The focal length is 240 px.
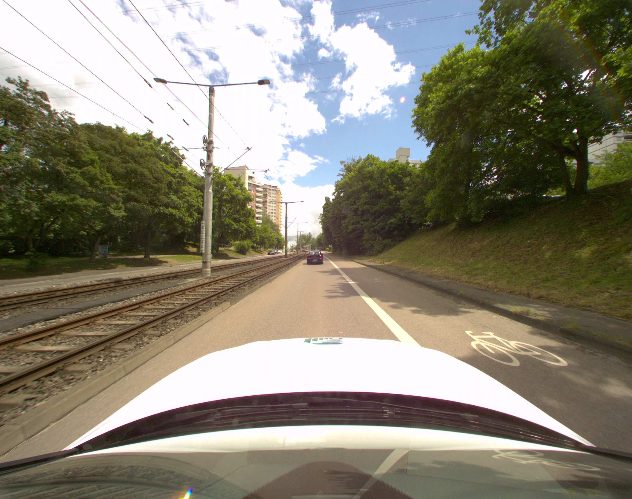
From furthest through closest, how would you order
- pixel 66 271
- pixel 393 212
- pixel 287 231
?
pixel 287 231 > pixel 393 212 > pixel 66 271

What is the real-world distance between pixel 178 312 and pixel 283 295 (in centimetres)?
316

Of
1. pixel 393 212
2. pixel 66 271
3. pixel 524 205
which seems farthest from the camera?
pixel 393 212

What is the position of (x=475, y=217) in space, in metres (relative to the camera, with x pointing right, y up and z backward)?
(9.95, 1.96, -15.21)

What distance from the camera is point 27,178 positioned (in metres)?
12.2

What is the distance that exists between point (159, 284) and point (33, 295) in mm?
3512

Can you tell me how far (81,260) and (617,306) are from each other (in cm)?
3384

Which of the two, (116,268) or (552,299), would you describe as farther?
(116,268)

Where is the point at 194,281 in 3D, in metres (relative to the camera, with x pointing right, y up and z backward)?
(-5.82, -1.53, -10.91)

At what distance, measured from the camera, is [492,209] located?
16.6 m

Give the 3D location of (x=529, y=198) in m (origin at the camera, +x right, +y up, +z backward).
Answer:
(12.61, 2.93, -14.28)

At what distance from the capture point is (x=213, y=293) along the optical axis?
8525mm

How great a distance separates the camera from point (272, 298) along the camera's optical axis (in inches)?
293

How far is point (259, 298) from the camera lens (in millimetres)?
7436

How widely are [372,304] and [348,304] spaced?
662 millimetres

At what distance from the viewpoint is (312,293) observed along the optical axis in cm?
834

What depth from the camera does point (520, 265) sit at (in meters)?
8.94

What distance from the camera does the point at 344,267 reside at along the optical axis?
20.4 meters

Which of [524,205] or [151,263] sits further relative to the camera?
[151,263]

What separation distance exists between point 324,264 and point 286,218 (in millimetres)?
21545

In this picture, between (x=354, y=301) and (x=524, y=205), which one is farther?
(x=524, y=205)

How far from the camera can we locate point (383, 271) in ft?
51.2

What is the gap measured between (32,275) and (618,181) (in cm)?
3087
